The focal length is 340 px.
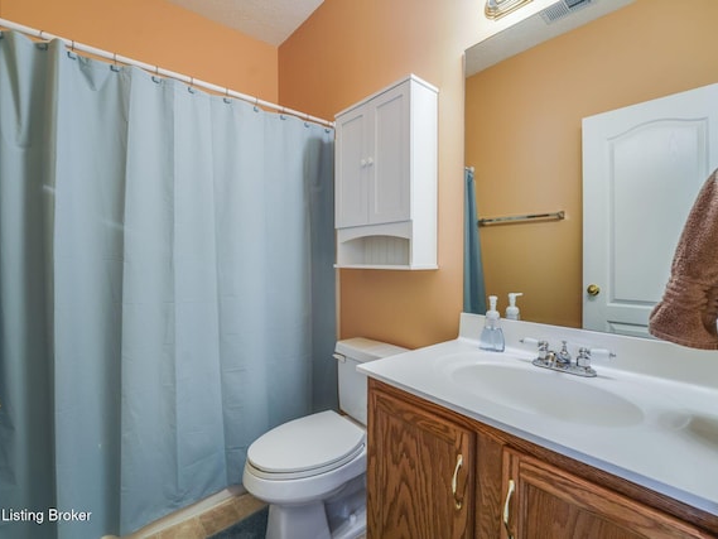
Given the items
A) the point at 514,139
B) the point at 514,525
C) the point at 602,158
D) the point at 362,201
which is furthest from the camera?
the point at 362,201

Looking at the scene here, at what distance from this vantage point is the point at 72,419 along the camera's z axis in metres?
1.16

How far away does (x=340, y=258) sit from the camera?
1.62m

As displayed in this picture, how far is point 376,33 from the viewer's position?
1602mm

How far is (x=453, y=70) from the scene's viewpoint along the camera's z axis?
4.34ft

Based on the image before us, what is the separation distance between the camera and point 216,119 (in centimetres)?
146

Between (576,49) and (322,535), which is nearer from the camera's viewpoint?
(576,49)

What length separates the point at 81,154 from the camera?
120 centimetres

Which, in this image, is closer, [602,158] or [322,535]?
[602,158]

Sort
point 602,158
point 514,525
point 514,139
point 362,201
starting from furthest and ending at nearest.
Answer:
point 362,201 > point 514,139 > point 602,158 > point 514,525

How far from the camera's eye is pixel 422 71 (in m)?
1.43

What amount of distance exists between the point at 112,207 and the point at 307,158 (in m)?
0.89

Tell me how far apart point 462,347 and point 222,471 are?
1.19 metres

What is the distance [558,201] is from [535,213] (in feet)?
0.26

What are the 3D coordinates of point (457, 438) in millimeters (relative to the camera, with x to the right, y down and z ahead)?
(227, 391, 778)

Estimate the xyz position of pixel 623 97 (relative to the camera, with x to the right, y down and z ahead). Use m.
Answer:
(0.77, -0.50, 0.98)

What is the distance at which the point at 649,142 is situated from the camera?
936 mm

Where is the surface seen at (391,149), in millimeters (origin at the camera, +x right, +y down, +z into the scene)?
(129, -470, 1316)

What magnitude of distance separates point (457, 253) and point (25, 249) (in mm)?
1550

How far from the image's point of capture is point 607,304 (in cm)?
101

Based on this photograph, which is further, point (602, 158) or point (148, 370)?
point (148, 370)

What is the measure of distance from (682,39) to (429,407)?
1156mm

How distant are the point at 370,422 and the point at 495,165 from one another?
1.01 metres
